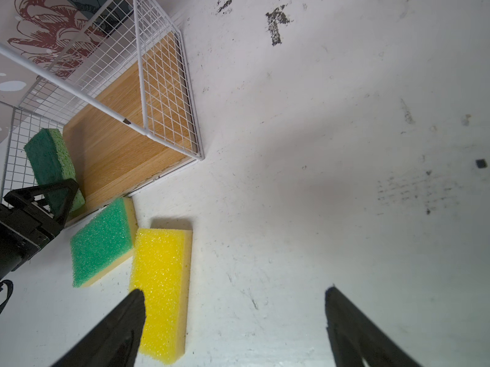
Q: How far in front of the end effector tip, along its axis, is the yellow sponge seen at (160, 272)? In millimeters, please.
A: 93 mm
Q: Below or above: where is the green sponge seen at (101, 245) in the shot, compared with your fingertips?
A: Above
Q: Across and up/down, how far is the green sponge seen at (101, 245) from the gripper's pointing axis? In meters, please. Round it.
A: Left 0.17 m, down 0.10 m
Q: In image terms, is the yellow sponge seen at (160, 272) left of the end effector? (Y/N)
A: Y
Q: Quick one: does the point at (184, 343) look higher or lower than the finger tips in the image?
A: Lower
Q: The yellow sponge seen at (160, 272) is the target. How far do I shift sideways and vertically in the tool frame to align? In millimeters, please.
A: Left 76 mm, down 91 mm
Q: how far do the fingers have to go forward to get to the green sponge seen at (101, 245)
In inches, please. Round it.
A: 6 in
